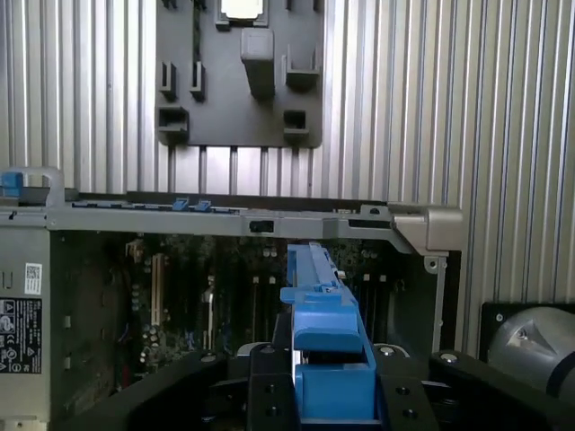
Estimate how far from the lens the disk located at (324, 304) is.
Answer:
12.4 centimeters, roughly.
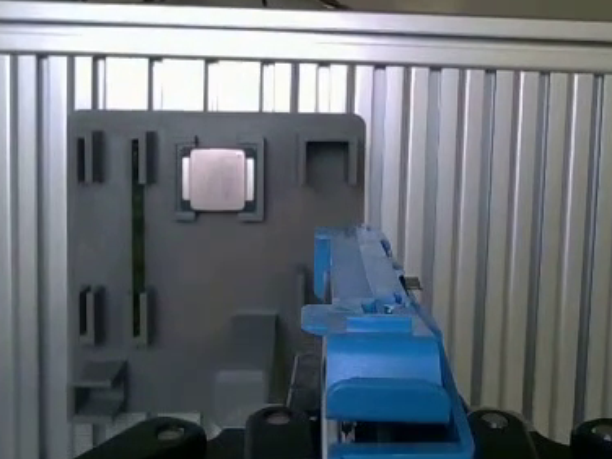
Estimate how far from the lens the chip located at (218, 179) is.
Answer:
44.3 centimeters, roughly.
